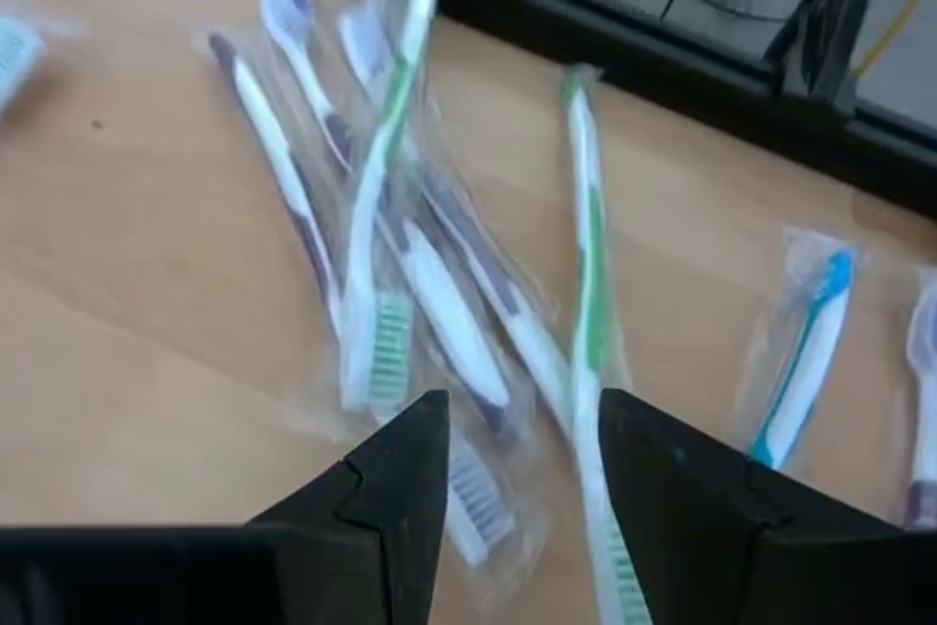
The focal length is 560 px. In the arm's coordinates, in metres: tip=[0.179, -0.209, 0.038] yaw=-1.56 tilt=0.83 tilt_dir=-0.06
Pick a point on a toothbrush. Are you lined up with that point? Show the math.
Toothbrush: at (802, 382)
Spot straight below the gripper: (494, 458)
Error right in the picture ~ 0.088 m
Error up in the picture ~ 0.022 m
Picture right, in the arm's axes = (cos(yaw), sin(yaw)) = (cos(-1.56), sin(-1.56)) = (0.011, -1.000)
Picture up, in the arm's axes = (-sin(yaw), cos(yaw)) = (1.000, 0.011)
Move = error right * picture right + error up * picture up = 0.088 * (0.011, -1.000) + 0.022 * (1.000, 0.011) = (0.023, -0.088) m
New position = tip + move = (0.179, -0.209) + (0.023, -0.088) = (0.202, -0.297) m
Length of the move = sqrt(0.023**2 + (-0.088)**2) = 0.091 m
Lined up (within 0.02 m)? 0.091 >= 0.02, so no
